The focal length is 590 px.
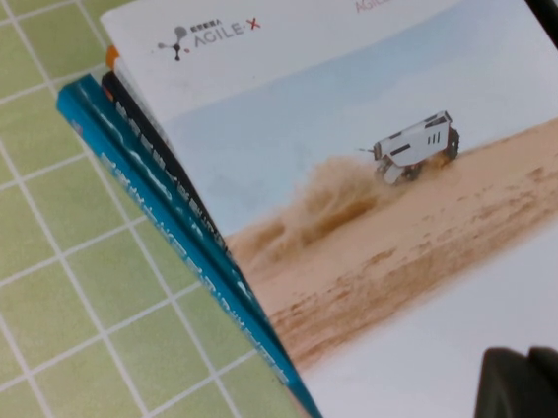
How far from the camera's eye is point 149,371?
1.012ft

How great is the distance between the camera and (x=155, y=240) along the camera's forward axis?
0.331m

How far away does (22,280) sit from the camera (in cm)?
30.8

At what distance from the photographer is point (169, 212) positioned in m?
0.284

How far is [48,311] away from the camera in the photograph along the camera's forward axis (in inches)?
12.06

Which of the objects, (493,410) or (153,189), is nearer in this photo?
(493,410)

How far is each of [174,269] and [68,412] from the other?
0.088m

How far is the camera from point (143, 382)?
1.005 feet

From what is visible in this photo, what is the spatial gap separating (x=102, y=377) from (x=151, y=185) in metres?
0.102

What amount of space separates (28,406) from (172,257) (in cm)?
10.2

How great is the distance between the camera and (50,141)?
33.4cm

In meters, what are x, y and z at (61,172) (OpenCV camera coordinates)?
(-0.120, -0.020, 0.331)

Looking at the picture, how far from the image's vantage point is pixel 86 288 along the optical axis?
0.314 meters

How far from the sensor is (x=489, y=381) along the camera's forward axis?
0.108 meters

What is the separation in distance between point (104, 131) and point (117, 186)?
53mm

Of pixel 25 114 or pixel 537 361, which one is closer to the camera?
pixel 537 361

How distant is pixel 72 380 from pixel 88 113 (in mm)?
133

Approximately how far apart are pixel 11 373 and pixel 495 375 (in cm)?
26.0

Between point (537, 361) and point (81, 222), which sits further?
point (81, 222)

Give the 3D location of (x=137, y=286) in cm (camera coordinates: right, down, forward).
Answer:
(-7.6, 4.2, 32.1)

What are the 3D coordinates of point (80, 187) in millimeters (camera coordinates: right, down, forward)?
(-109, -12, 331)
